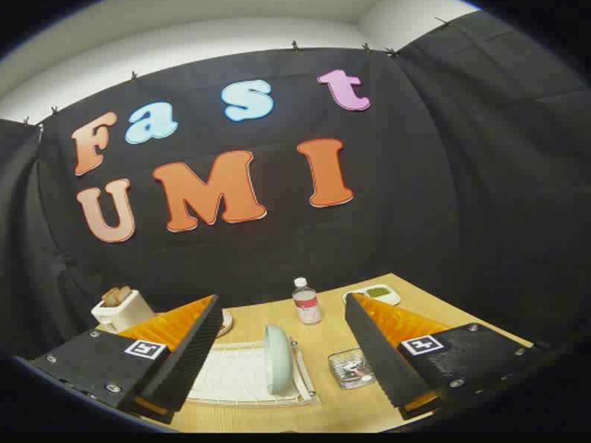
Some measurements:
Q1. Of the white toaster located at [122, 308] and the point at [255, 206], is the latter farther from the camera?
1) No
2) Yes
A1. 2) Yes

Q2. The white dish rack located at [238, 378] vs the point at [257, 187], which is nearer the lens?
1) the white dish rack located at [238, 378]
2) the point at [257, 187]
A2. 1) the white dish rack located at [238, 378]

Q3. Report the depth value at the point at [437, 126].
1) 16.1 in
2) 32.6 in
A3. 2) 32.6 in

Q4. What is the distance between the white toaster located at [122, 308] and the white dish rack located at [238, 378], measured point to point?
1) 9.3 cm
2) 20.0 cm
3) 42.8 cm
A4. 3) 42.8 cm

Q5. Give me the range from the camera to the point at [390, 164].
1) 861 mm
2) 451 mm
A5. 1) 861 mm

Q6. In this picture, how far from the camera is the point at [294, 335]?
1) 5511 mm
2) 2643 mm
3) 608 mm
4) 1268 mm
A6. 3) 608 mm

